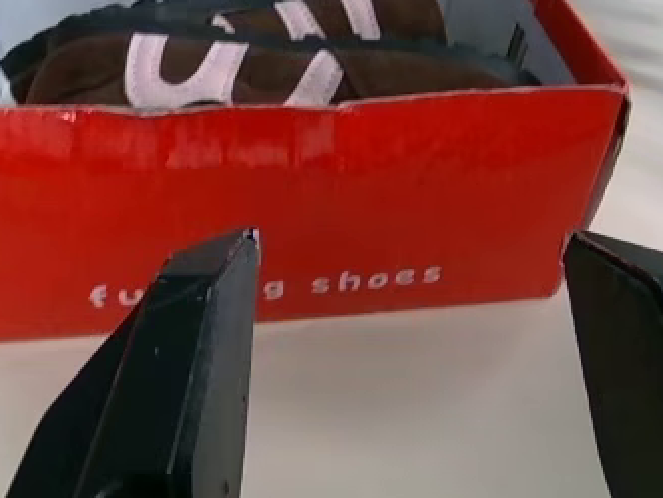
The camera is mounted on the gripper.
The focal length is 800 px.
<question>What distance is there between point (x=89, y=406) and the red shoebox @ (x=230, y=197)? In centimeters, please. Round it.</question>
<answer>I get 14 centimeters.</answer>
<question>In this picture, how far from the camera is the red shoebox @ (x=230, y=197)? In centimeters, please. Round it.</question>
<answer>It's about 20 centimeters away.</answer>
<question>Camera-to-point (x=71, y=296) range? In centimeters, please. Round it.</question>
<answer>Depth: 22 centimeters.</answer>
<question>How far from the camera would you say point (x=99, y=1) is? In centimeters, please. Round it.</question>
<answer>Estimated at 29 centimeters.</answer>
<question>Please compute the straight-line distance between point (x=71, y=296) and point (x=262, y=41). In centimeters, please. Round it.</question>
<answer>Roughly 9 centimeters.</answer>
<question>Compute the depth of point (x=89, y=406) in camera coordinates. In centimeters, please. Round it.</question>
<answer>Roughly 7 centimeters.</answer>
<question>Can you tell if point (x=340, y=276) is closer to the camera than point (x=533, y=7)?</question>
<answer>Yes.</answer>
